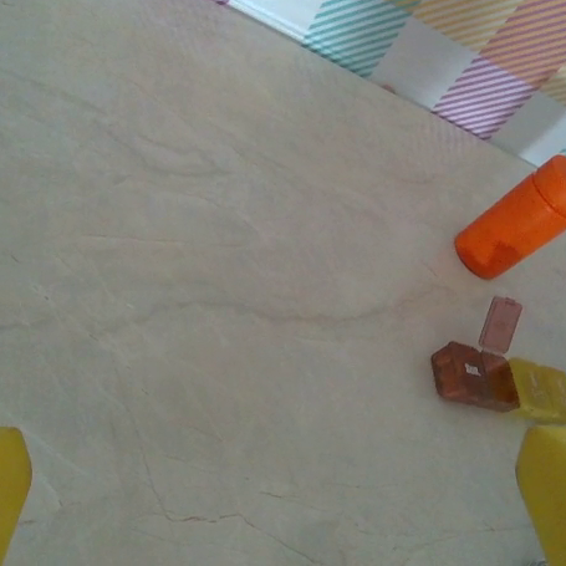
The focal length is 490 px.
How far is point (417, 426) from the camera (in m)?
0.31
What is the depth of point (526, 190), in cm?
38.3
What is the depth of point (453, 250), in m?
0.44
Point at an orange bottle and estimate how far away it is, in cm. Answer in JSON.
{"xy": [559, 193], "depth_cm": 36.2}
